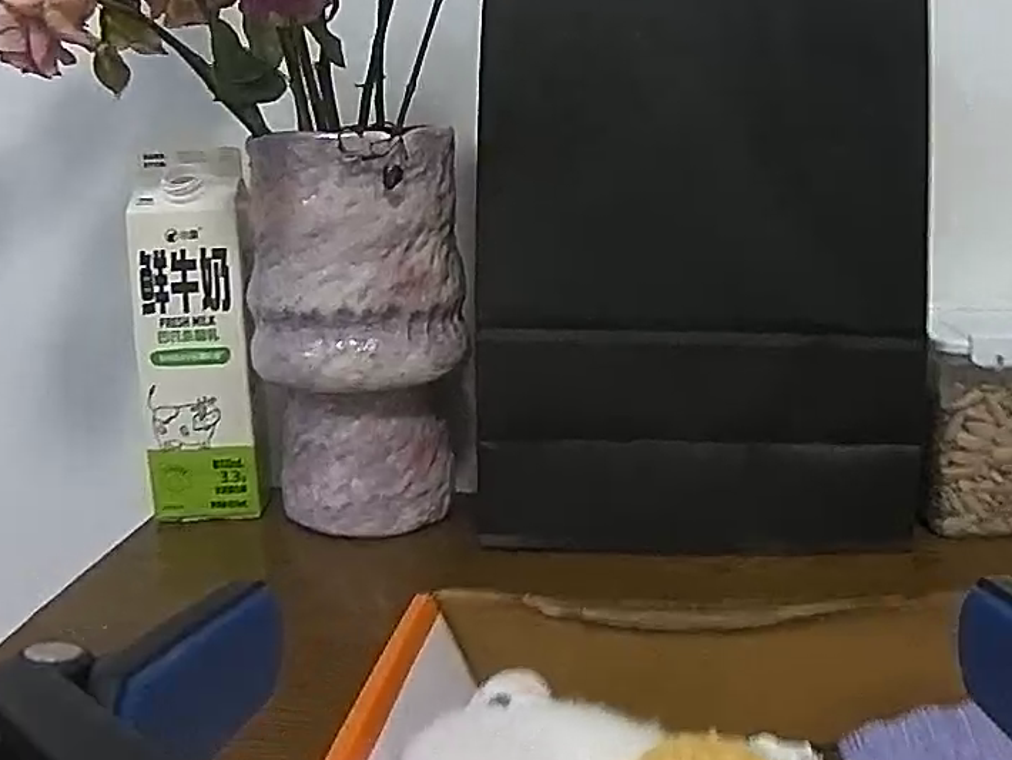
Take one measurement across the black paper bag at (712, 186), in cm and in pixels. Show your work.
True size ~ 24.7 cm
Edges: (478, 184), (927, 189)
Apparent size = sqrt((927 - 478)**2 + (189 - 184)**2) = 449 px
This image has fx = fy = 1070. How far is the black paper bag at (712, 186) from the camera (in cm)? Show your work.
Depth = focal length * true size / apparent size = 1070 * 24.7 / 449 = 58.9 cm
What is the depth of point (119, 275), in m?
0.716
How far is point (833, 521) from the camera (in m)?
0.592
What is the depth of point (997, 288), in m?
0.684
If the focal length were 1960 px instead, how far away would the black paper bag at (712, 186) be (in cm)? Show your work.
Depth = focal length * true size / apparent size = 1960 * 24.7 / 449 = 107.8 cm
